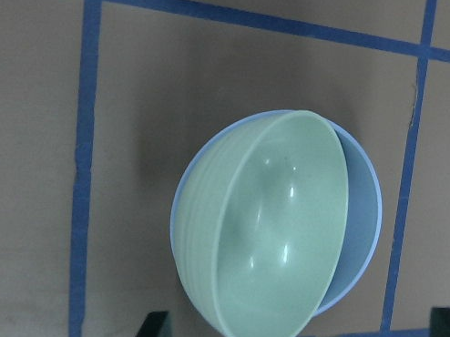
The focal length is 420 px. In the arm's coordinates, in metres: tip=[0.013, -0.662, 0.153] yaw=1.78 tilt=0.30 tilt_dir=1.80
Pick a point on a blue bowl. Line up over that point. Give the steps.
Blue bowl: at (364, 209)
Where the gripper would land: (227, 233)
Error right in the picture ≈ 0.087 m
Error up in the picture ≈ 0.015 m
Picture right, in the arm's axes = (cos(yaw), sin(yaw)) = (cos(1.78), sin(1.78)) = (-0.208, 0.978)
Picture up, in the arm's axes = (-sin(yaw), cos(yaw)) = (-0.978, -0.208)
Move = error right · picture right + error up · picture up = 0.087 · (-0.208, 0.978) + 0.015 · (-0.978, -0.208) = (-0.033, 0.082) m
New position = tip + move = (0.013, -0.662) + (-0.033, 0.082) = (-0.020, -0.580) m
Length of the move = √((-0.033)² + 0.082²) = 0.088 m
Lined up before moving (within 0.02 m)? 0.088 ≥ 0.02, so no
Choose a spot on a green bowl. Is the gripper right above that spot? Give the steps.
Green bowl: at (260, 213)
Where the gripper would land: (227, 233)
Error right in the picture ≈ 0.026 m
Error up in the picture ≈ 0.010 m
Picture right, in the arm's axes = (cos(yaw), sin(yaw)) = (cos(1.78), sin(1.78)) = (-0.208, 0.978)
Picture up, in the arm's axes = (-sin(yaw), cos(yaw)) = (-0.978, -0.208)
Move = error right · picture right + error up · picture up = 0.026 · (-0.208, 0.978) + 0.010 · (-0.978, -0.208) = (-0.015, 0.023) m
New position = tip + move = (0.013, -0.662) + (-0.015, 0.023) = (-0.002, -0.639) m
Length of the move = √((-0.015)² + 0.023²) = 0.027 m
Lined up (within 0.02 m)? 0.027 ≥ 0.02, so no
